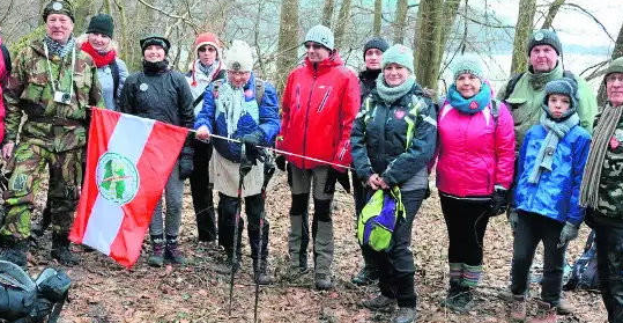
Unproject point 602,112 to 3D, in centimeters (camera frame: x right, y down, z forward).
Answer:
(215, -36, 481)

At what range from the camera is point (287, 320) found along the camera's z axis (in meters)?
5.35

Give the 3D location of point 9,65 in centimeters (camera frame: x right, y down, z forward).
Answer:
(-263, -84, 552)

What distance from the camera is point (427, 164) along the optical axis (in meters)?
5.22

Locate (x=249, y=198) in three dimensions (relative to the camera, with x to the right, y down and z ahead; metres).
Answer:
(-0.58, 0.35, 6.02)

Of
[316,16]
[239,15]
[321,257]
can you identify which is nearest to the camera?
[321,257]

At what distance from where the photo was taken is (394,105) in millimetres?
5167

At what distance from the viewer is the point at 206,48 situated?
6.29 metres

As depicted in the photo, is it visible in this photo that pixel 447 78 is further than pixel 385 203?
Yes

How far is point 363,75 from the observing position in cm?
609

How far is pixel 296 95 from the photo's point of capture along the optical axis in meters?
5.83

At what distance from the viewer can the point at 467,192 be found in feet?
17.2

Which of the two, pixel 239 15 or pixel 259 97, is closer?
pixel 259 97

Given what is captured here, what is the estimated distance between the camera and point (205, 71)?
638 centimetres

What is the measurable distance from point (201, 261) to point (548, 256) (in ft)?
10.9

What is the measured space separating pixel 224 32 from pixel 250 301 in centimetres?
788

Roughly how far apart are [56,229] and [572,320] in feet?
15.3

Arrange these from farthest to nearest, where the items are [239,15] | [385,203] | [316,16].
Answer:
1. [316,16]
2. [239,15]
3. [385,203]

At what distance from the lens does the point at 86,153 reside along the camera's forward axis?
5793 millimetres

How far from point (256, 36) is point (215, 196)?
14.5 ft

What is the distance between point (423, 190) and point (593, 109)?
5.07 feet

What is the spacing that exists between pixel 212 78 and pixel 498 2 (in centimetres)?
910

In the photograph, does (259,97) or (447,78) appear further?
(447,78)
